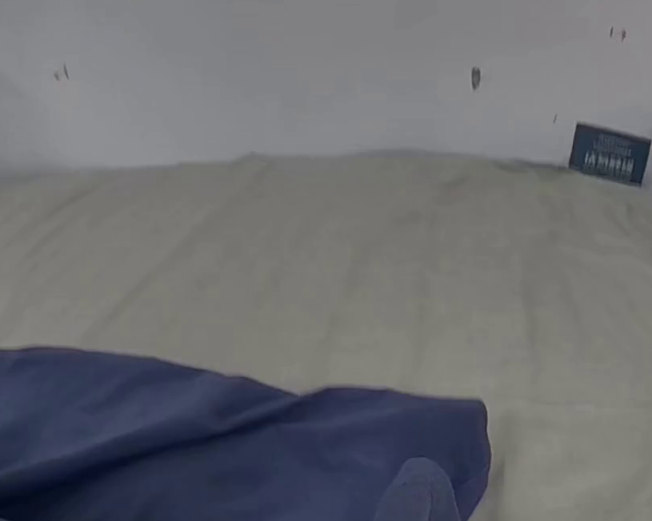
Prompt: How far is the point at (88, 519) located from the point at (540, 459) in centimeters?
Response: Somewhere around 28.6 cm.

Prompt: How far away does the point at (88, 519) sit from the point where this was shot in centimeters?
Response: It's about 21.7 cm away.

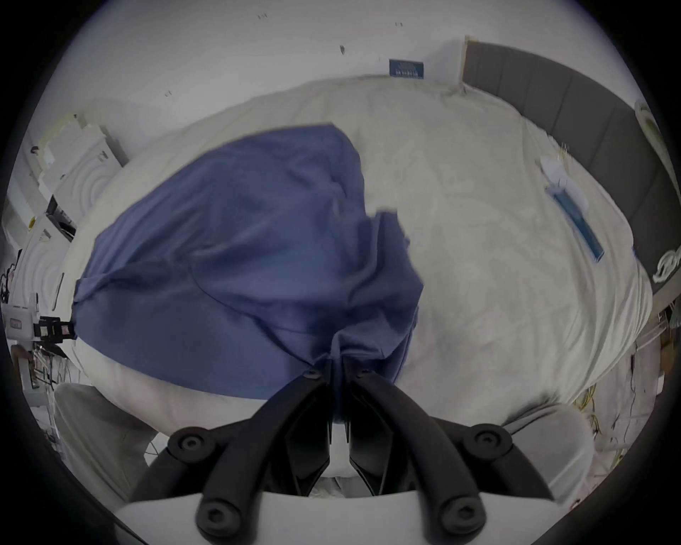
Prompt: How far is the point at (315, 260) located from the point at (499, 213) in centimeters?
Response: Somewhere around 21.6 cm.

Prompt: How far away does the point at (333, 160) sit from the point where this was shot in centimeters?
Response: It's about 24.0 cm away.

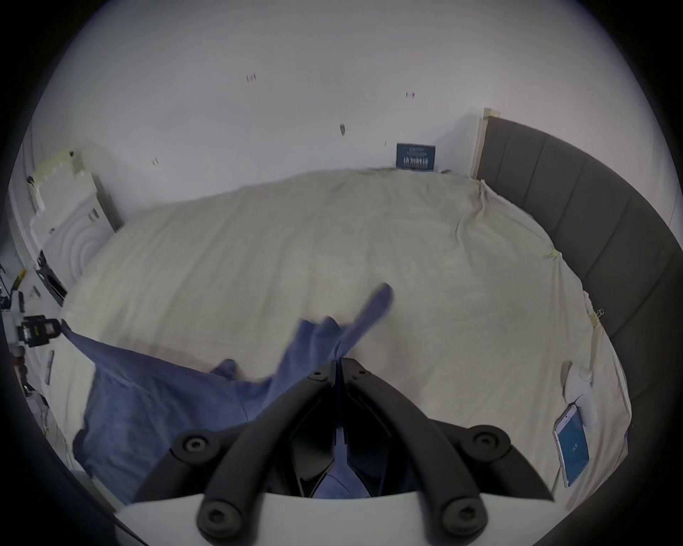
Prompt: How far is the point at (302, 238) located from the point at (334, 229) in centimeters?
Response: Somewhere around 7.4 cm.

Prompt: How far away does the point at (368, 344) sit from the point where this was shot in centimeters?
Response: It's about 26.5 cm away.

